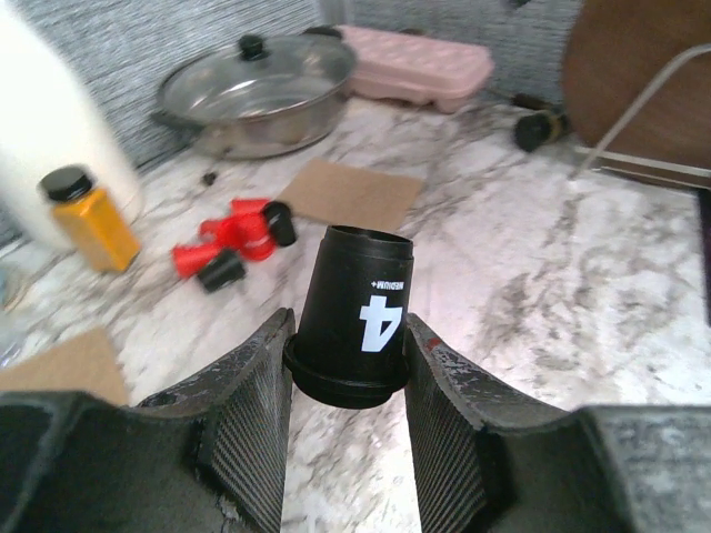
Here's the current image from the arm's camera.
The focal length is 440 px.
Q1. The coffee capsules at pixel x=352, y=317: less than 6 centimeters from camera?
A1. no

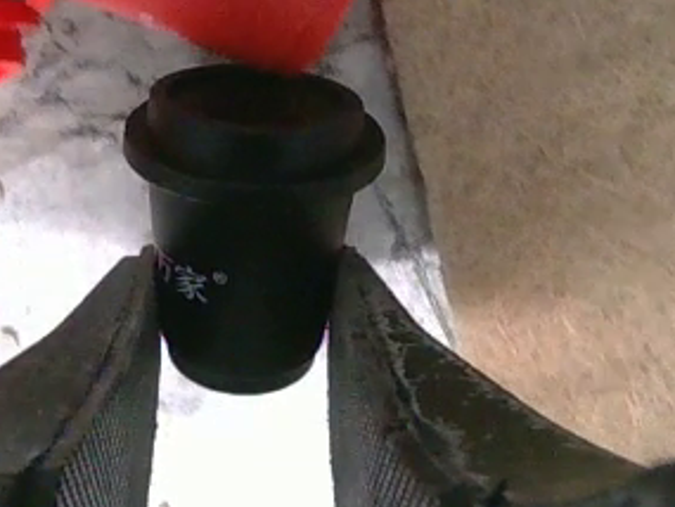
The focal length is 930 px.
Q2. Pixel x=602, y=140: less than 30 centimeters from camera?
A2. yes

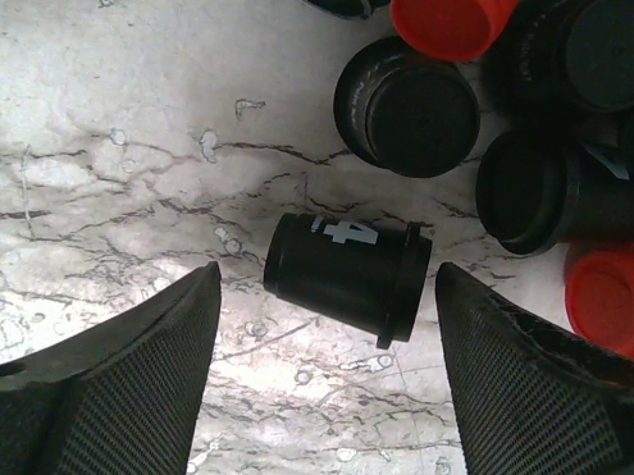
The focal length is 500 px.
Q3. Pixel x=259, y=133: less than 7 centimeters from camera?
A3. no

